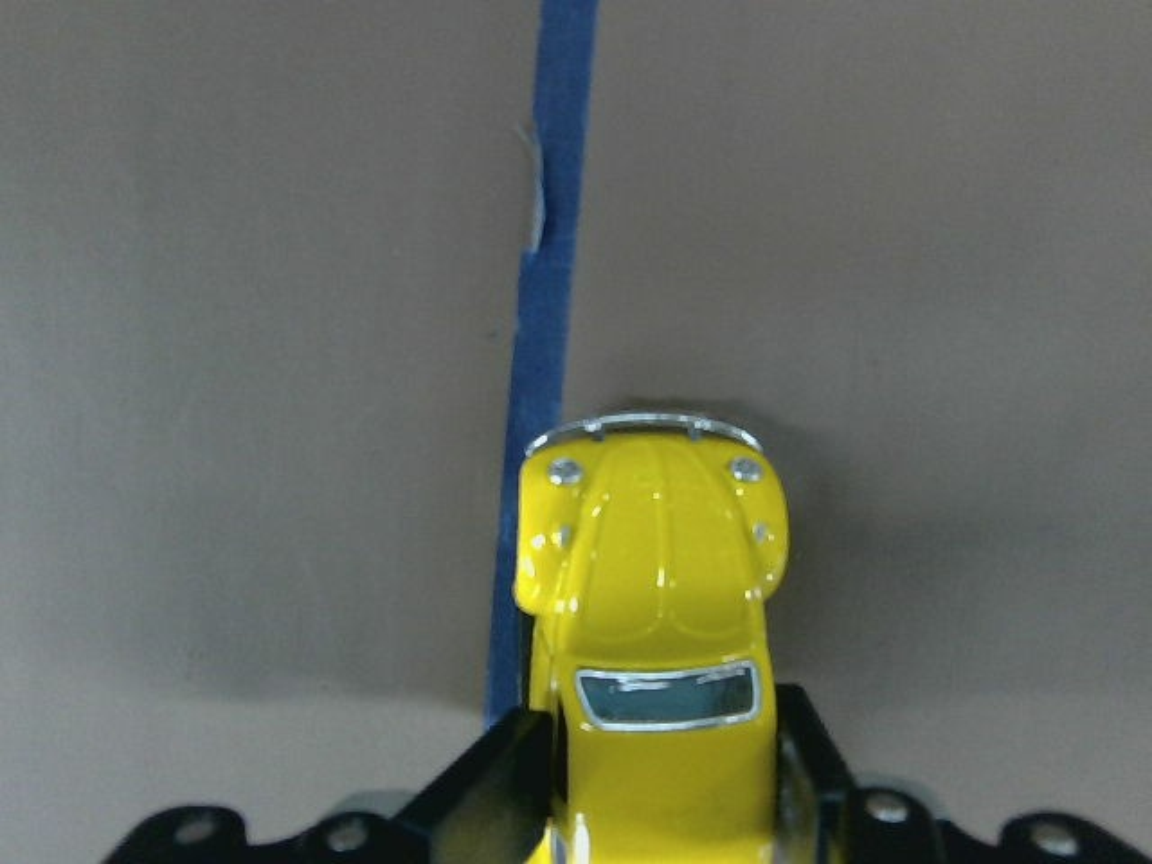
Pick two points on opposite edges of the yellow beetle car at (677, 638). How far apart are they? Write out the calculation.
Physical size ~ 3.9 cm
Edges: (531, 638), (765, 638)
Size in the image = 765 - 531 = 234 px
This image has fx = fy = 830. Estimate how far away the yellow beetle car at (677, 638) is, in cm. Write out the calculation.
Distance from the camera = focal length * physical size / size in the image = 830 * 3.9 / 234 = 13.8 cm
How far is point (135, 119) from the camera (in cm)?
14.2
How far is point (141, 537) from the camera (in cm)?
15.4
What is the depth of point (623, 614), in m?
0.131
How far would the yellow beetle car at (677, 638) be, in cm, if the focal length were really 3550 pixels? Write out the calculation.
Distance from the camera = focal length * physical size / size in the image = 3550 * 3.9 / 234 = 59.2 cm
